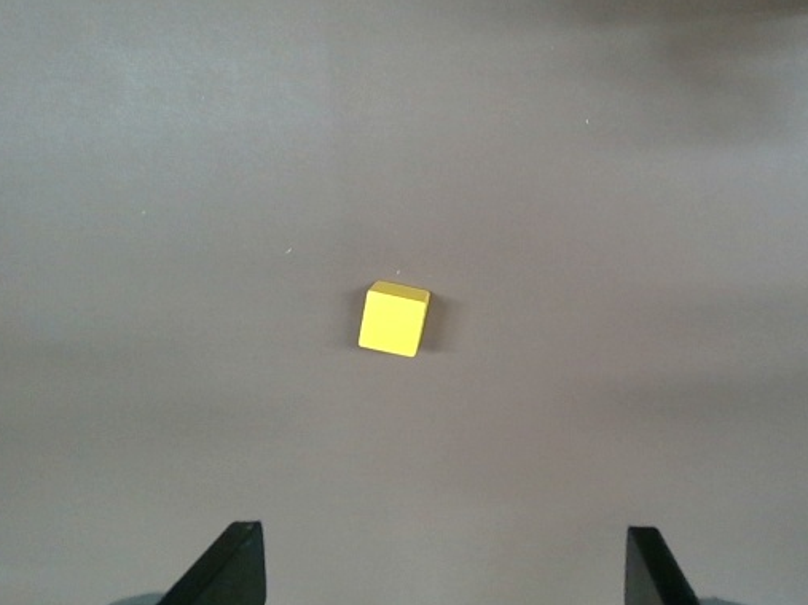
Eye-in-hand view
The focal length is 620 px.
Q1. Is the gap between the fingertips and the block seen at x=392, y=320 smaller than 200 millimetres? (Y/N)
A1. N.

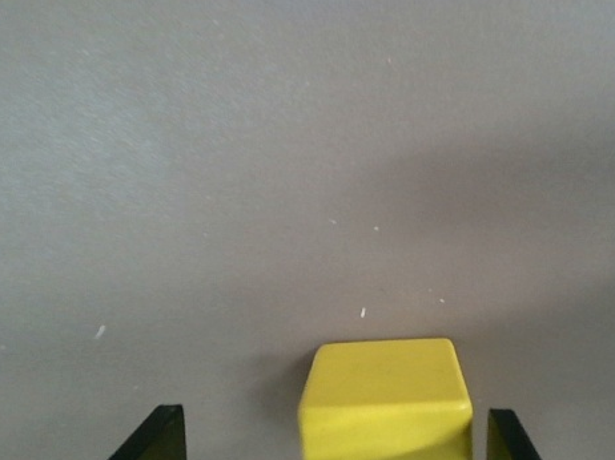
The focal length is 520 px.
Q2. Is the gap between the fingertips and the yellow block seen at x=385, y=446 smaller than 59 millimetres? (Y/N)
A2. Y.

